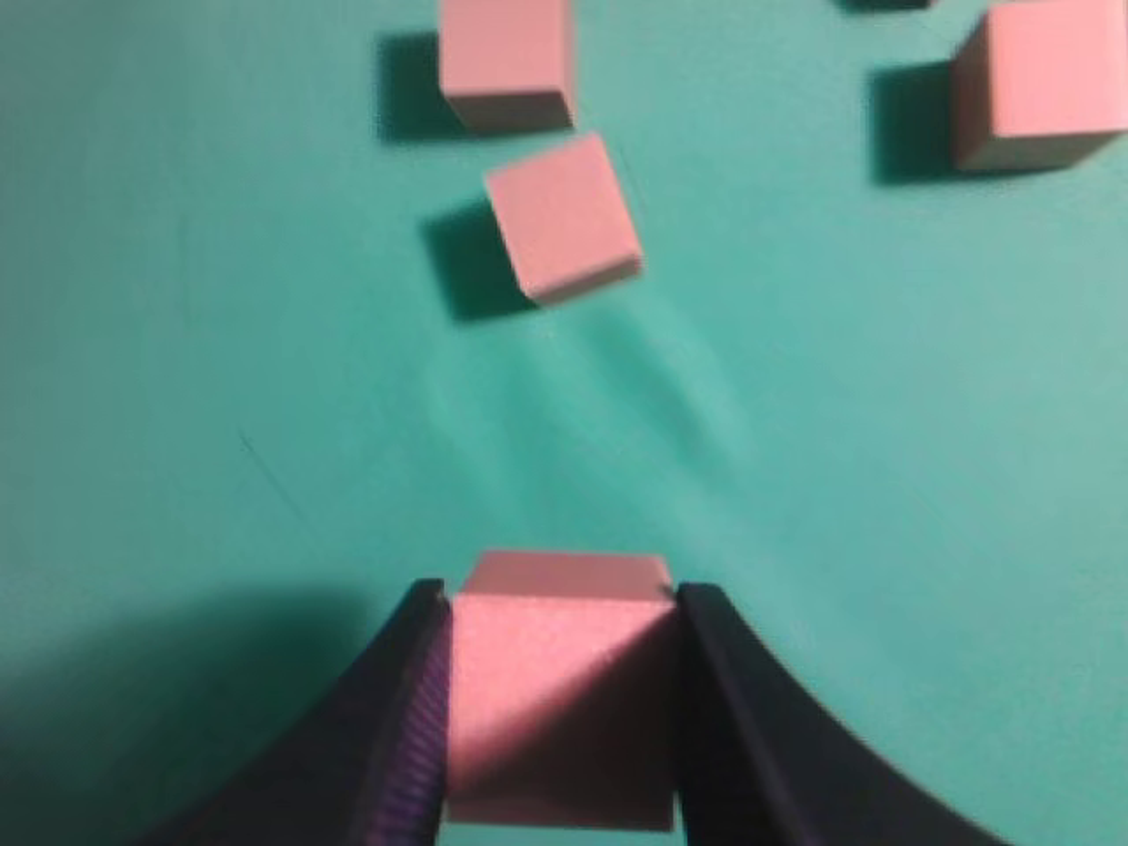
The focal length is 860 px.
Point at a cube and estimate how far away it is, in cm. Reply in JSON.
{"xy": [566, 635], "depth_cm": 11.3}
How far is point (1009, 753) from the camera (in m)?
0.221
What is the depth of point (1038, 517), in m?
0.222
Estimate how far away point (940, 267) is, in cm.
22.8
